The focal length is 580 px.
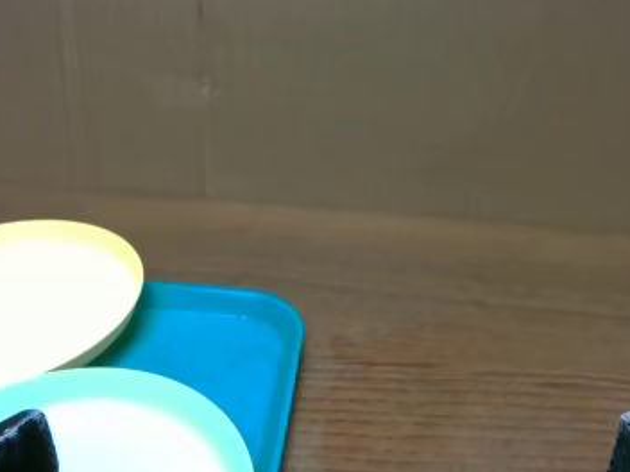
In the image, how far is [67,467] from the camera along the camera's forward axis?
30.6cm

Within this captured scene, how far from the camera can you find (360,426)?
1.140 ft

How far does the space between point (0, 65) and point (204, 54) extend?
22.1cm

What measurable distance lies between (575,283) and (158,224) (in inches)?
15.64

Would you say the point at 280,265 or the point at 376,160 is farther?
the point at 376,160

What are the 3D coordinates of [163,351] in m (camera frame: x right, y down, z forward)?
(-0.103, 0.079, 0.399)

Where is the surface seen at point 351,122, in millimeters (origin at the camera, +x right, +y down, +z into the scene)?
(38, -118, 600)

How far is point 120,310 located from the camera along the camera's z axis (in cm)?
40.9

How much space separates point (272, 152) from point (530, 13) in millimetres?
288

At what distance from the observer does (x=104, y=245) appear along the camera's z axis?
1.512 feet

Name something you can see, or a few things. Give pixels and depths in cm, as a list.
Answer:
- teal tray [246,340]: 41.3 cm
- cardboard wall [480,72]: 56.3 cm
- mint plate [120,458]: 31.2 cm

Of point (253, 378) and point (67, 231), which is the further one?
point (67, 231)

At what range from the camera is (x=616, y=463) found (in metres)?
0.09

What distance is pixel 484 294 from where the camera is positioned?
1.604ft

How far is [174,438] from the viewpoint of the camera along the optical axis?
0.32 metres

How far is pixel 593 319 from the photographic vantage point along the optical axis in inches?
18.06

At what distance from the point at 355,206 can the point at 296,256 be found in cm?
13.1

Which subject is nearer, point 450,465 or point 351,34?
point 450,465
